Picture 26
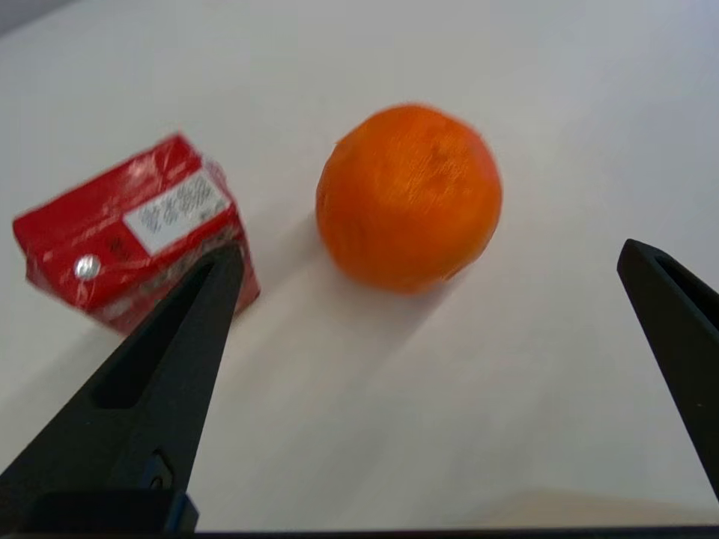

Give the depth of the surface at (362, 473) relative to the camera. Its depth is about 0.203 metres.
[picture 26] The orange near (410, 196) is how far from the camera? Looks like 0.169 metres.
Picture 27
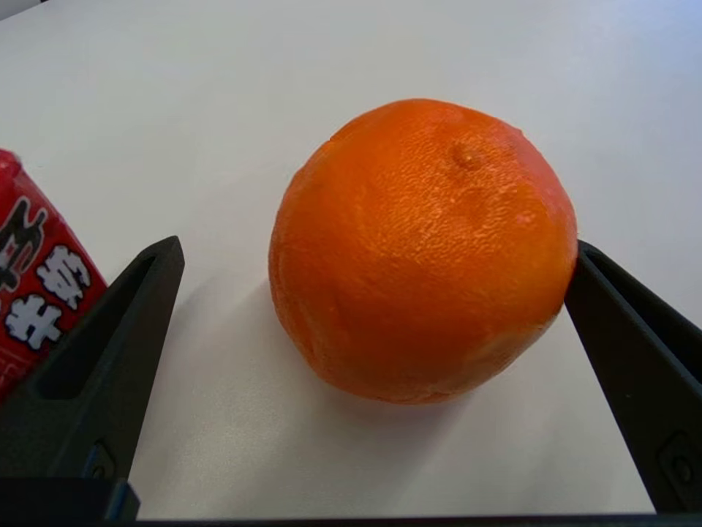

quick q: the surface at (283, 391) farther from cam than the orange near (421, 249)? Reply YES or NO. YES
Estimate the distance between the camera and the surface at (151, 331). Its depth is about 0.094 metres.
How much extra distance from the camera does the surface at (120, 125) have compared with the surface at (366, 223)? Depth difference is 0.096 metres.
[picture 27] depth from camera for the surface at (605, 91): The surface at (605, 91) sits about 0.235 metres away.
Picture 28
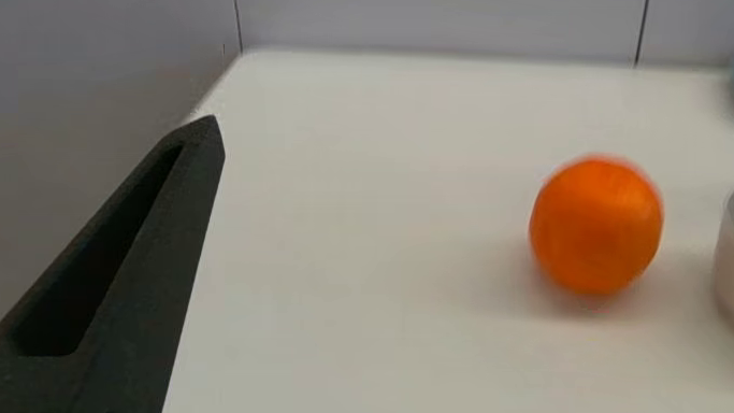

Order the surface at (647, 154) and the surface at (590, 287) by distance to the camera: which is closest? That would be the surface at (590, 287).
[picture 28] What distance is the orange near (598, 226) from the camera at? Approximately 0.360 metres.
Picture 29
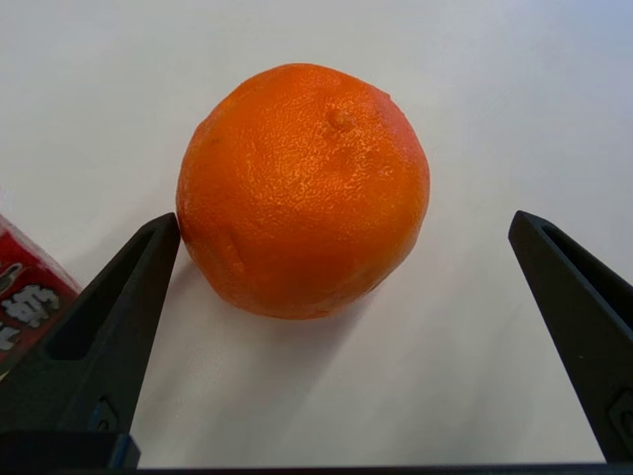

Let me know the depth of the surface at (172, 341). That's 0.148 metres.
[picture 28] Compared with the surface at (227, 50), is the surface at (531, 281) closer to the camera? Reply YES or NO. YES
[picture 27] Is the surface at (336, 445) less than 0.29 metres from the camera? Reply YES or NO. YES
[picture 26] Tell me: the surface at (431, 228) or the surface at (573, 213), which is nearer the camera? The surface at (431, 228) is the nearer one.
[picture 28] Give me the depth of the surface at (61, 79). 0.784 metres, roughly.
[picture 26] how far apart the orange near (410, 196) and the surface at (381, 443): About 0.108 metres, straight-line.
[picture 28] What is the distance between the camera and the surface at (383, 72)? The camera is 0.664 metres from the surface at (383, 72).
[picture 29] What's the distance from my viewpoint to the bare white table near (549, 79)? 0.237 metres from the camera.
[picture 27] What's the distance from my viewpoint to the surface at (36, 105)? Roughly 0.179 metres.
